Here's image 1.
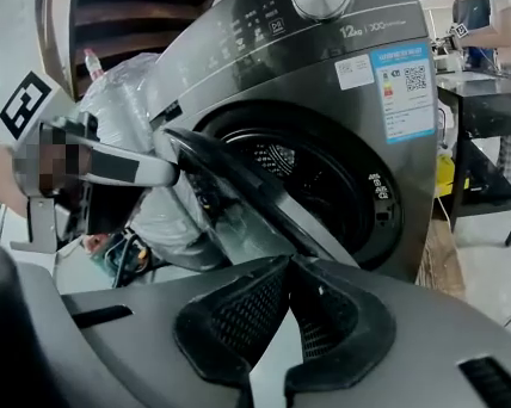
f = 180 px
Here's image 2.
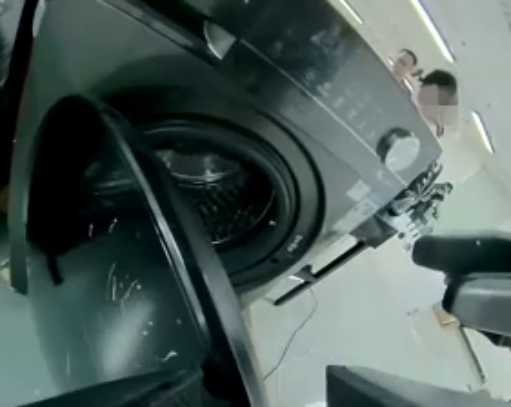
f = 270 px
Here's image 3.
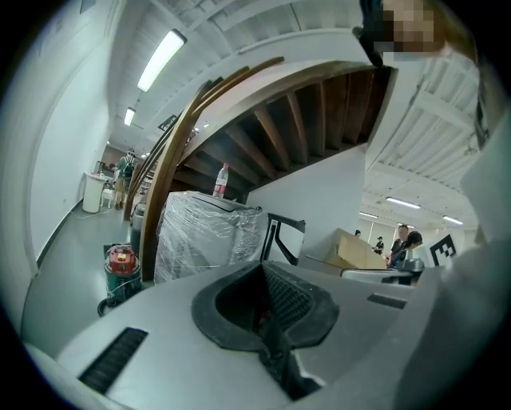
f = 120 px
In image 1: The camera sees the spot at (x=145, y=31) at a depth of 102 centimeters.
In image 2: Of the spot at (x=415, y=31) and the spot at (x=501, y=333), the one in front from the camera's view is the spot at (x=501, y=333).
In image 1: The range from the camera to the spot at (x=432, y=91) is 11 centimeters.
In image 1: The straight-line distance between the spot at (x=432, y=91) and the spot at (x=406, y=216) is 19 centimeters.
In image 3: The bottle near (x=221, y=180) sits 72 centimeters from the camera.
